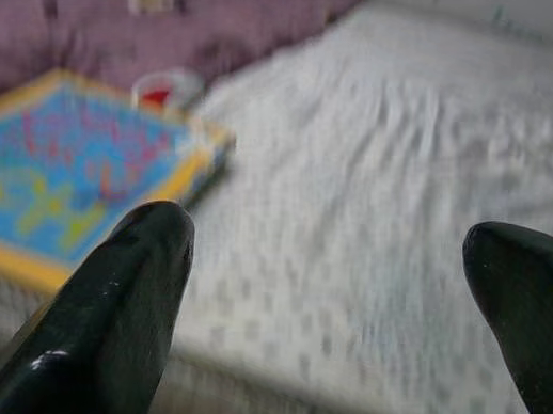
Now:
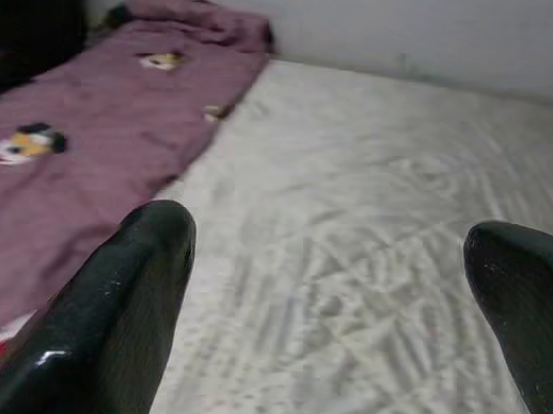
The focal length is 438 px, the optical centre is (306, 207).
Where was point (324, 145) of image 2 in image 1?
[433, 53]
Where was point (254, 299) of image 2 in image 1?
[397, 123]
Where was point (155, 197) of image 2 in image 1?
[280, 52]
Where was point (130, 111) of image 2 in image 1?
out of view
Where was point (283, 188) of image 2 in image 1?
[403, 68]
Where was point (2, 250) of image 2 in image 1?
[151, 40]
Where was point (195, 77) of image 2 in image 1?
out of view
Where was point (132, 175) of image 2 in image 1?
[260, 27]
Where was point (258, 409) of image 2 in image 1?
[426, 185]
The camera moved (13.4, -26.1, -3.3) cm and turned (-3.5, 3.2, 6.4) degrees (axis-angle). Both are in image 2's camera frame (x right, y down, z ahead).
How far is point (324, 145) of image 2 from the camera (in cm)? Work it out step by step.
Match in image 1: (433, 53)
Lens distortion: small
Corrected for the turn = (433, 53) rotated by (3.5, -3.2, -6.4) degrees = (390, 12)
Shift in y = 12 - 145 = -133 px
Pixels from centre = 12 - 207 = -195 px
Depth = (focal length × move down - pixels from centre × move ahead) / shift = (438 × (-26.1) - (-195) × (-3.3)) / (-133) = (-11431.8 - 643.5) / (-133) = -12075.3 / (-133) = 90.8 cm
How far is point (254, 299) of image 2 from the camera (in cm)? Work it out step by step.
Match in image 1: (397, 123)
Lens distortion: small
Corrected for the turn = (397, 123) rotated by (3.5, -3.2, -6.4) degrees = (361, 88)
Shift in y = 88 - 299 = -211 px
Pixels from centre = 88 - 207 = -119 px
Depth = (focal length × move down - pixels from centre × move ahead) / shift = (438 × (-26.1) - (-119) × (-3.3)) / (-211) = (-11431.8 - 392.7) / (-211) = -11824.5 / (-211) = 56.0 cm
